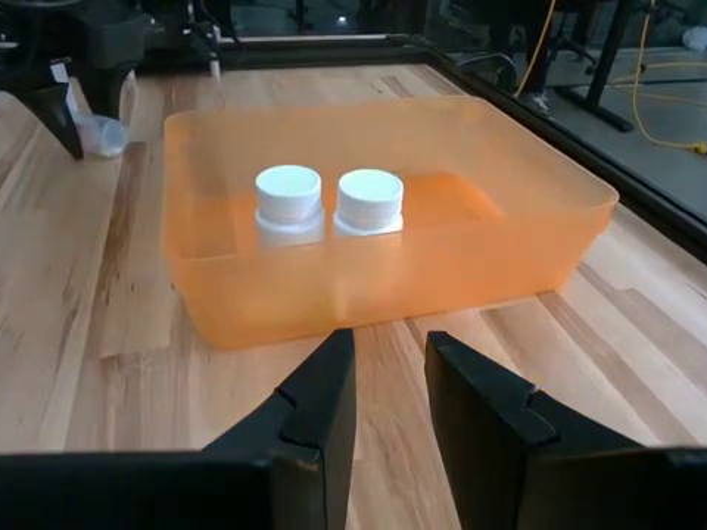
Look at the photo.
Camera-to-point (308, 122) range? (Unit: cm) Roughly is fine. Just the number.
37
Please estimate how far point (561, 37) lies from the basket at (358, 295). (Unit: cm) Roughly is fine. Just the number.
381
Estimate depth: point (561, 37). (Unit: cm) Roughly is fine. Just the number.
337
